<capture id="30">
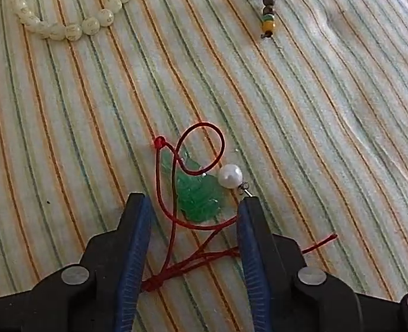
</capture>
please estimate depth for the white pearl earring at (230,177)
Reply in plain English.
Estimated at 13.0 centimetres.
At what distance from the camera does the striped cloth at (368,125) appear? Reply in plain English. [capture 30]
About 14.7 centimetres from the camera.
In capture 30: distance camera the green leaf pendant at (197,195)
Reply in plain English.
The green leaf pendant at (197,195) sits about 12.9 centimetres away.
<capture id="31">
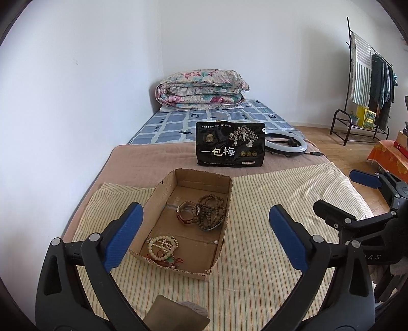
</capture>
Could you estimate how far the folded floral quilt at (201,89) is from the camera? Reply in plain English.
The folded floral quilt at (201,89) sits about 114.2 centimetres away.
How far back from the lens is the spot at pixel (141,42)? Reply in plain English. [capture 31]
The depth is 81.2 centimetres.
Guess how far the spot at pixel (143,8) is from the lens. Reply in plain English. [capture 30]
Somewhere near 15.1 centimetres.
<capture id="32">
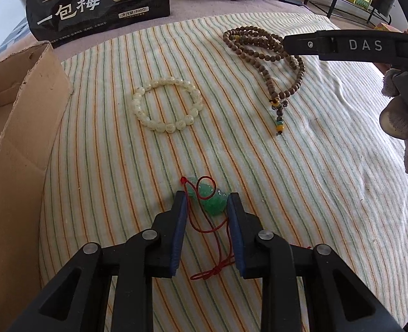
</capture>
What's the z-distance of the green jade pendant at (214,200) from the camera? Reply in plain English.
Estimated at 12.2 centimetres.
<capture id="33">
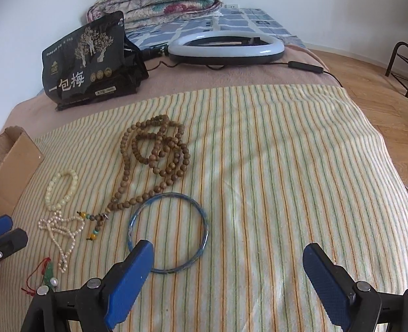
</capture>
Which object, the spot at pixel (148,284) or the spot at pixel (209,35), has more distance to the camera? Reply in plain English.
Looks like the spot at pixel (209,35).
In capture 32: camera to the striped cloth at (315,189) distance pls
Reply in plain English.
13.1 centimetres.
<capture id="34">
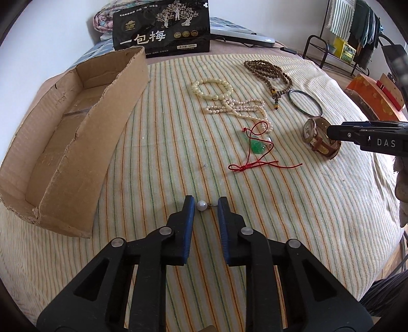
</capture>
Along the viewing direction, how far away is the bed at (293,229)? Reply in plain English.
That's 11.1 centimetres.
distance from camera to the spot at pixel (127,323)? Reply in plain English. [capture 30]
Roughly 7.8 centimetres.
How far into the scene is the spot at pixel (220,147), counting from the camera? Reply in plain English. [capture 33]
Depth: 20.6 centimetres.
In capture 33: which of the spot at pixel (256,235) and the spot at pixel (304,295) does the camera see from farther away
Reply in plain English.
The spot at pixel (256,235), it's more distant.
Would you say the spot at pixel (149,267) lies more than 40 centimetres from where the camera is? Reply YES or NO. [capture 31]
NO
